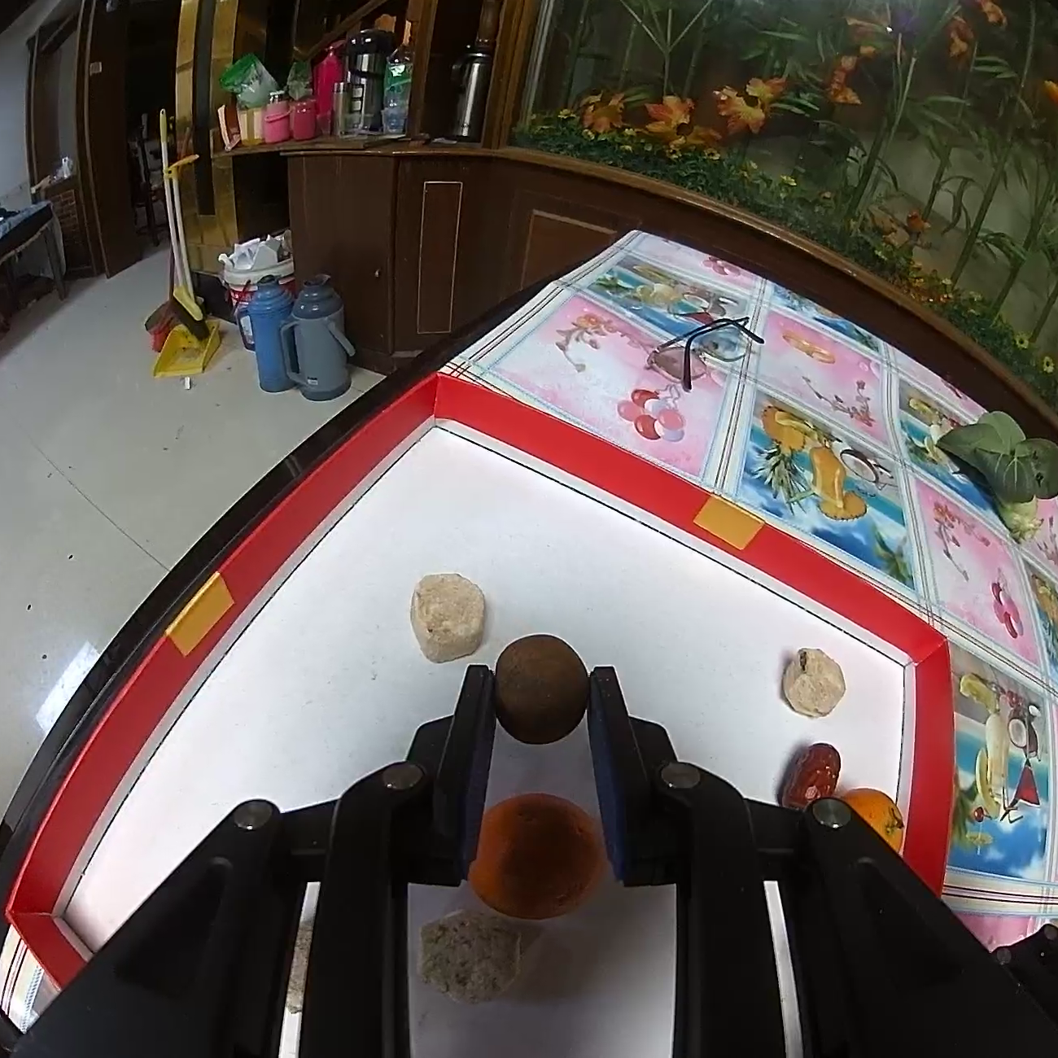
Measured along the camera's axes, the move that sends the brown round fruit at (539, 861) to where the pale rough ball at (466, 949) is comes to 0.02 m left, 0.02 m down and 0.01 m back.
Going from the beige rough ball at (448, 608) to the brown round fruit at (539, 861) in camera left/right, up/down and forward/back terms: 0.03 m right, 0.05 m down and 0.05 m back.
